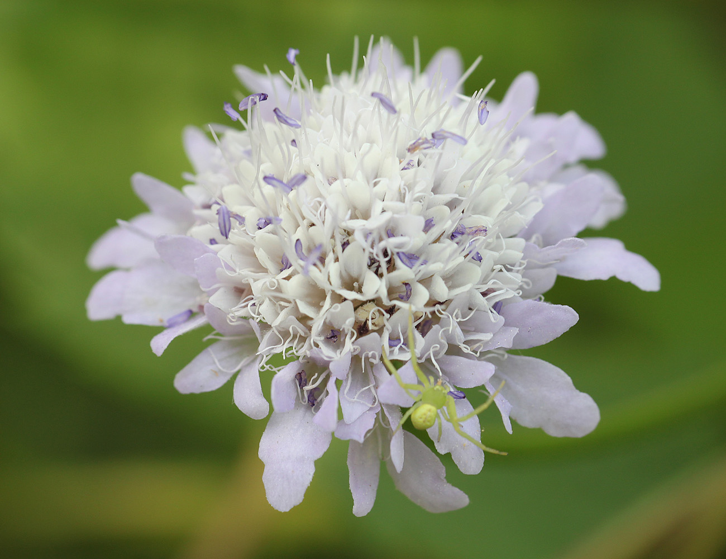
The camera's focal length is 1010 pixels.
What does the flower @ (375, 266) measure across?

3.3cm

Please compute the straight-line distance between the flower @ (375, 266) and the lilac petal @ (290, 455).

1.2cm

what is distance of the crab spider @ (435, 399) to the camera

5.5cm

